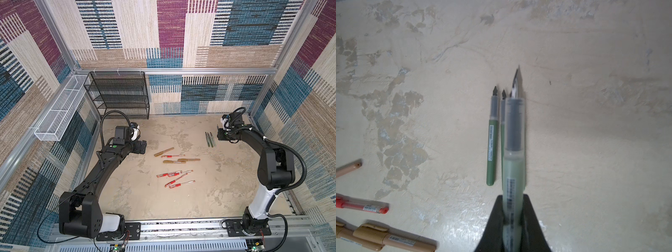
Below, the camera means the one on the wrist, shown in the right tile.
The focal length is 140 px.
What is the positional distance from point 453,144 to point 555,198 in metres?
0.15

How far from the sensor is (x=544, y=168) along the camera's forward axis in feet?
0.58

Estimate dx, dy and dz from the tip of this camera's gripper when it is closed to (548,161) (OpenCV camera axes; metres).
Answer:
(0.051, -0.008, 0.081)

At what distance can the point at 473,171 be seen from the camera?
20.1 cm

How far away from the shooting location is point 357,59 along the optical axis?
0.28 m

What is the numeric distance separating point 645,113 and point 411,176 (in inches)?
12.68

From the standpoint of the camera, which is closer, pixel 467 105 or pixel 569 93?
pixel 569 93

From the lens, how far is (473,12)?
220 mm

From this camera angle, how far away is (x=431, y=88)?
0.755 feet

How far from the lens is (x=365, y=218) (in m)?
0.24

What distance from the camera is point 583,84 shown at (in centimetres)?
17.1

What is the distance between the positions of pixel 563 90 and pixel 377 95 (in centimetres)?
30.5

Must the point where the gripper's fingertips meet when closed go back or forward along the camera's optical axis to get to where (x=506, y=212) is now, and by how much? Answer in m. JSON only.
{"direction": "back", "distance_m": 0.020}

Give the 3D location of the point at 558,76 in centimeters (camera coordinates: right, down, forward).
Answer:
(7.2, -6.0, 18.0)

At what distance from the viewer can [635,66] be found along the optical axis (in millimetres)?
157

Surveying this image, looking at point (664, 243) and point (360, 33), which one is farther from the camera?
point (360, 33)

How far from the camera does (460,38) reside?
0.22 meters

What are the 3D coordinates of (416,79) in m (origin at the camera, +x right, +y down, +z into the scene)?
(-0.141, -0.071, 0.239)

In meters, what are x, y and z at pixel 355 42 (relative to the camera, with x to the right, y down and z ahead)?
(-0.278, -0.147, 0.283)

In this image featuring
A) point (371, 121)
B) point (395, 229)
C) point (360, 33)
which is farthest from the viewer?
point (360, 33)

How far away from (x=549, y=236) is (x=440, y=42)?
30.1 centimetres

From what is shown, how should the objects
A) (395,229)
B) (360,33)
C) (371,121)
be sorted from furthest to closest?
(360,33), (371,121), (395,229)

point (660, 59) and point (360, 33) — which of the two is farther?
point (360, 33)

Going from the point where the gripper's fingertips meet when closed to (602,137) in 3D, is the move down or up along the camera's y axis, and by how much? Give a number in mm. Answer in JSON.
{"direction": "up", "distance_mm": 36}

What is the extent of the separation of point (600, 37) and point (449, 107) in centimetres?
22.2

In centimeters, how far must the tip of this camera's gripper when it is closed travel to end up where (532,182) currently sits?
9.2

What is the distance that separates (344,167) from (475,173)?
249 mm
